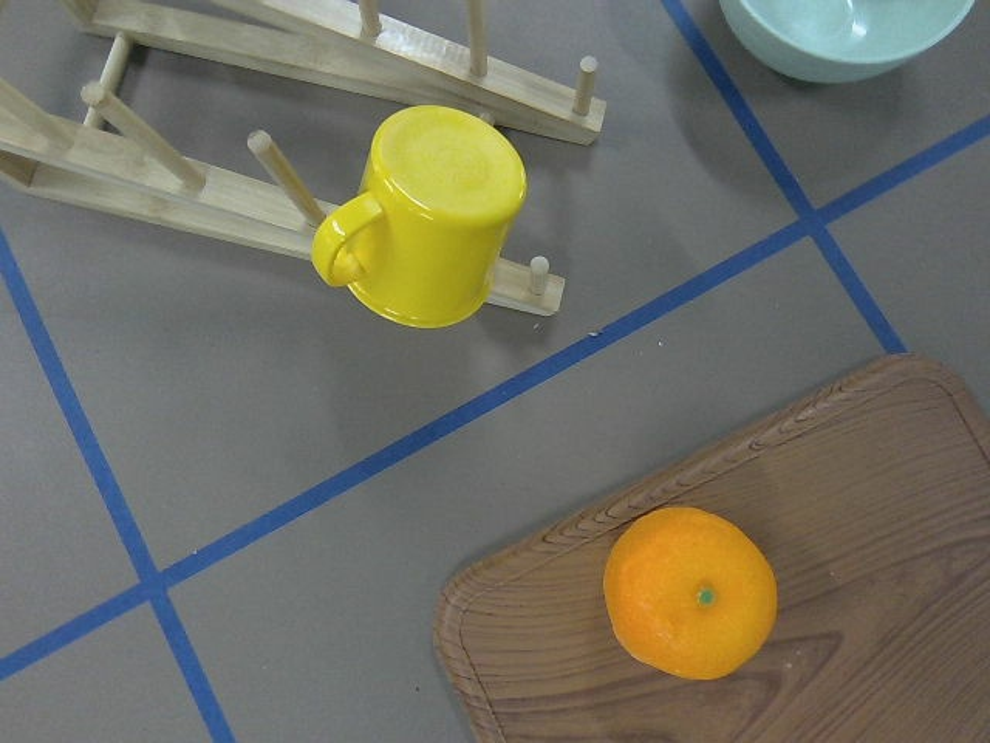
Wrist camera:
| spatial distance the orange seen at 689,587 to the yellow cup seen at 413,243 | 18.2 centimeters |
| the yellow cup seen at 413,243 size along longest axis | 9.4 centimeters |
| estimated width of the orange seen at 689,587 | 7.2 centimeters |
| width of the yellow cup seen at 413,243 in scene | 6.5 centimeters |
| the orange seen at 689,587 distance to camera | 30.0 centimeters |
